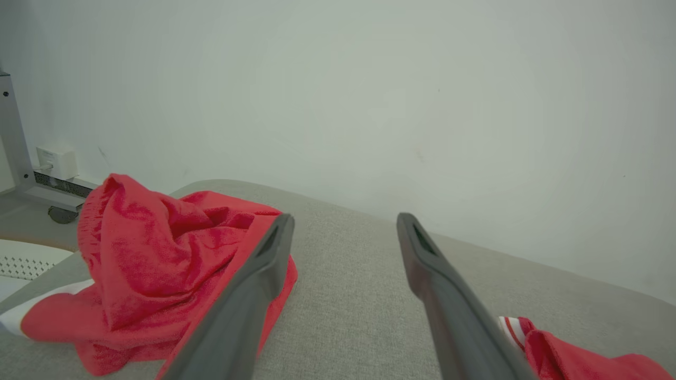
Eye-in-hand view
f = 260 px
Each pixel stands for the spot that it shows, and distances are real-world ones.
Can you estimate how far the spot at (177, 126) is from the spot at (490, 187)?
Somewhere around 84.0 cm.

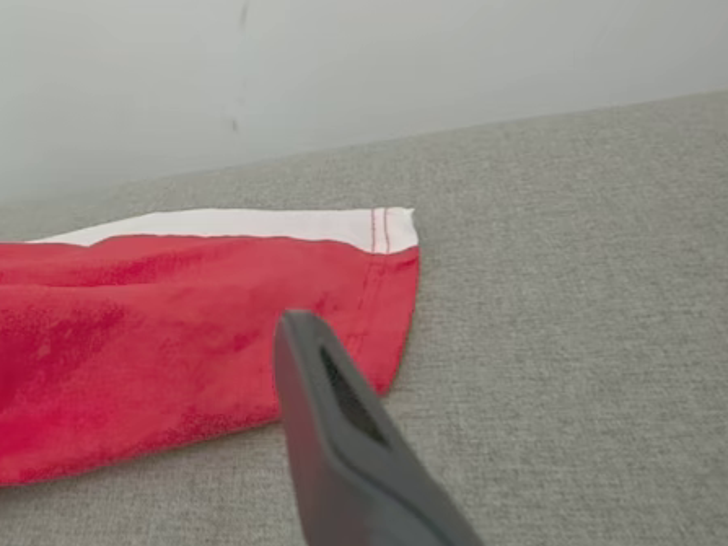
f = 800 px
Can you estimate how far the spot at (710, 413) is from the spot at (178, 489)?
Somewhere around 14.0 cm.

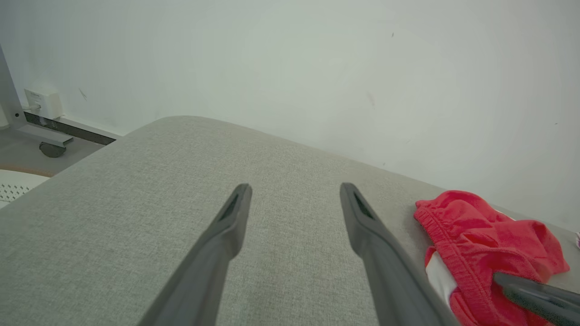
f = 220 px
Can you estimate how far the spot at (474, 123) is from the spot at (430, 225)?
Somewhere around 55.8 cm.

